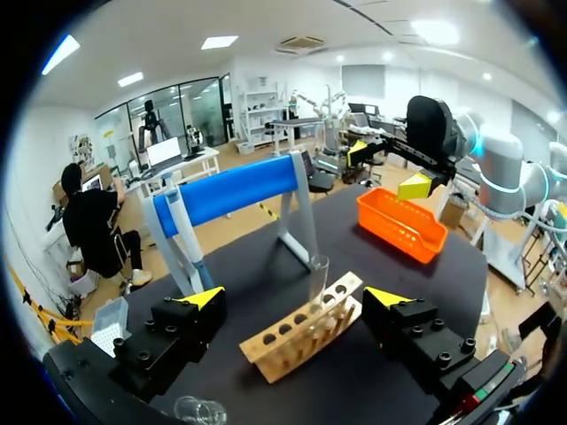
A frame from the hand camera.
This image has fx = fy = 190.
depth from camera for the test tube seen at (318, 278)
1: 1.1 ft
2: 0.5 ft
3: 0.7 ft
3
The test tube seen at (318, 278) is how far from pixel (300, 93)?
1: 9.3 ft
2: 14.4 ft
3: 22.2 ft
1
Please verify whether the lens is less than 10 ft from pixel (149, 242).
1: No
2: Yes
2
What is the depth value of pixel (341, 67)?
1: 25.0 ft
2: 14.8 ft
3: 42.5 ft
2
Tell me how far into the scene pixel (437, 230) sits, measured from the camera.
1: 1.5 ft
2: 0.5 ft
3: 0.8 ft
1
